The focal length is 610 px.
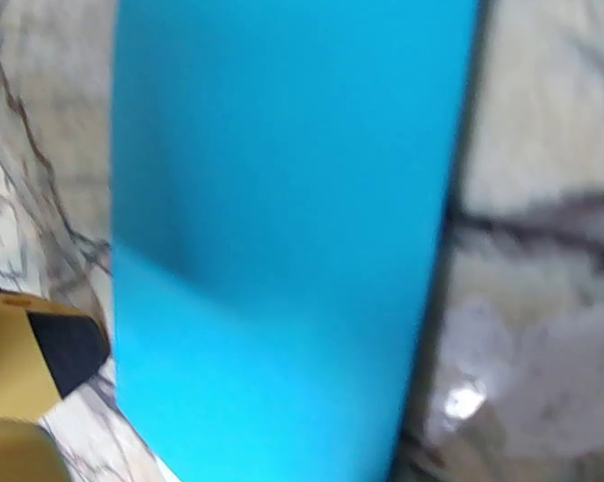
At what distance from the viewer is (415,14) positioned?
0.248 feet

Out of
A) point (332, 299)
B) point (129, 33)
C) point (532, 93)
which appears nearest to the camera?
point (532, 93)

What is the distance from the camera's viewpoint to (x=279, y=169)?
0.329ft

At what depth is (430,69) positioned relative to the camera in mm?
76

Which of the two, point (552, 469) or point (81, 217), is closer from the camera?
point (552, 469)

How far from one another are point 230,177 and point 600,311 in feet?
0.225

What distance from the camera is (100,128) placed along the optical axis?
15.1cm

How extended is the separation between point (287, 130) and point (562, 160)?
0.046 m

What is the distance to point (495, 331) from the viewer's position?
0.254ft

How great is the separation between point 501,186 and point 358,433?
48mm

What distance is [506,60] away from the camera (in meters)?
0.069

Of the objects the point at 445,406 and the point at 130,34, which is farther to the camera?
the point at 130,34

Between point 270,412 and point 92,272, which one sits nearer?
point 270,412

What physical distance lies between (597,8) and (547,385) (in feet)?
0.155

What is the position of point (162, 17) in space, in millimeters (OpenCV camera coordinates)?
(-30, -47, 120)

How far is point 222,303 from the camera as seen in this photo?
119mm

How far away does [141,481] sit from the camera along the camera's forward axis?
0.175 m

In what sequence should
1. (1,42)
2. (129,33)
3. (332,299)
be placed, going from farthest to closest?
(1,42) → (129,33) → (332,299)

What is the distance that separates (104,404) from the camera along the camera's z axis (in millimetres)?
184

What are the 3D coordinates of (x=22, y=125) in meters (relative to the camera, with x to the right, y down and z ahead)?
(-0.101, -0.040, 0.199)

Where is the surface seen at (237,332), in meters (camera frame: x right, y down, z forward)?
(-0.013, 0.018, 0.117)
